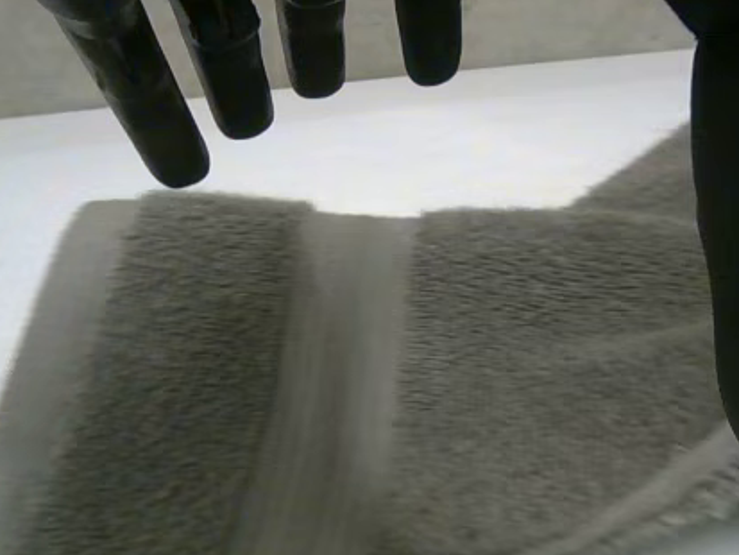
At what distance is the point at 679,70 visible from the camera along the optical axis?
0.832 metres

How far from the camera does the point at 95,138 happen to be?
2.084 feet

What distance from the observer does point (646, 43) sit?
89.9 cm

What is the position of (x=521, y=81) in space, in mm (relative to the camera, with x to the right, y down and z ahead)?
(170, -218, 785)

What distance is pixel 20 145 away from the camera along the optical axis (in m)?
0.620

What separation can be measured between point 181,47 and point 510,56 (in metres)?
0.370

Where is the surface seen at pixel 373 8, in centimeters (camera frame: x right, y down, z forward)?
(0.6, -28.2, 76.4)

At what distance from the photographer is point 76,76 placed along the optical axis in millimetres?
694

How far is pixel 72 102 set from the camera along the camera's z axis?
2.300 feet

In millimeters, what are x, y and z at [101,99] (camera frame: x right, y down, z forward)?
(-248, -165, 702)

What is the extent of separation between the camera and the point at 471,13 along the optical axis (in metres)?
0.804

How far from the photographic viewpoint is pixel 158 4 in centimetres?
69.5

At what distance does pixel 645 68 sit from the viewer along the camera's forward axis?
837mm

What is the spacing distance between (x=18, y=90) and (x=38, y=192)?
0.654 feet
